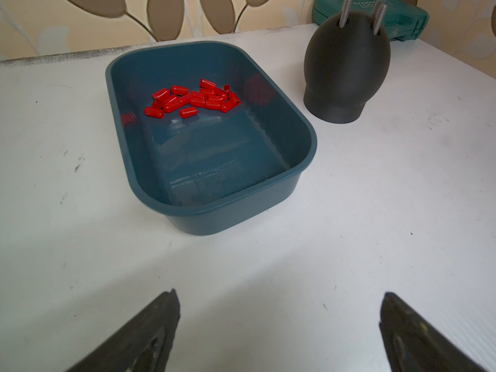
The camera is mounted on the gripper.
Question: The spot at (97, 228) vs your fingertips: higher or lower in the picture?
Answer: higher

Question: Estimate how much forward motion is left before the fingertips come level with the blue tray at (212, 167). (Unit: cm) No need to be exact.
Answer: 17 cm

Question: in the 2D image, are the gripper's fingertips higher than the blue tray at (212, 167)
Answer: no

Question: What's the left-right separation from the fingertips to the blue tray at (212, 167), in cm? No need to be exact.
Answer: 8 cm to the left

